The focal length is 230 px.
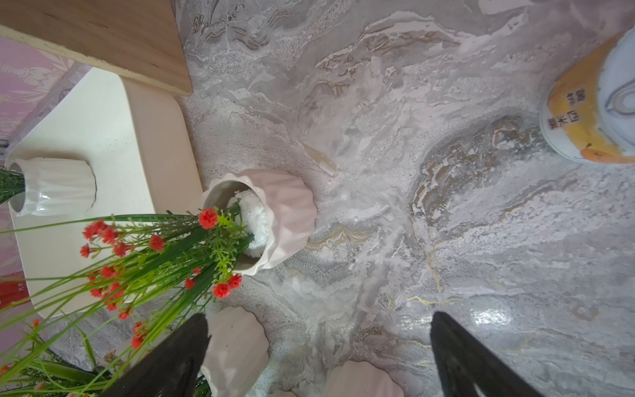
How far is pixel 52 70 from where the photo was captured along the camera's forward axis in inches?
17.27

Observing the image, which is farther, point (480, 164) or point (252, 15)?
point (252, 15)

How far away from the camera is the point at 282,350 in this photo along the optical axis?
29.0 cm

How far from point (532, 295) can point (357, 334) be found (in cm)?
15.8

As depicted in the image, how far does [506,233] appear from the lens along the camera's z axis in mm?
191

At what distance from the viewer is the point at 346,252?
0.25 meters

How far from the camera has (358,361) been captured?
25.2 cm

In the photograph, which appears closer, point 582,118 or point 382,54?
point 582,118

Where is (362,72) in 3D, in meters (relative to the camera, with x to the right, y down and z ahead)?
(0.044, -0.114, 0.222)

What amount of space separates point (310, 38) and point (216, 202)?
0.606 feet

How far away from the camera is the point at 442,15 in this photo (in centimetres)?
19.3

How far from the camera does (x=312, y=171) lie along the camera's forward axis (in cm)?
25.3

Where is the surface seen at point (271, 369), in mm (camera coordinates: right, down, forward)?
(-60, 206, 300)

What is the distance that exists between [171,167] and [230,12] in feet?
0.62

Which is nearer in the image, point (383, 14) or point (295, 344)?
point (383, 14)

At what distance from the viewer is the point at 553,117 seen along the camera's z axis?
0.16m

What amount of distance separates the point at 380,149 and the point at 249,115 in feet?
0.53
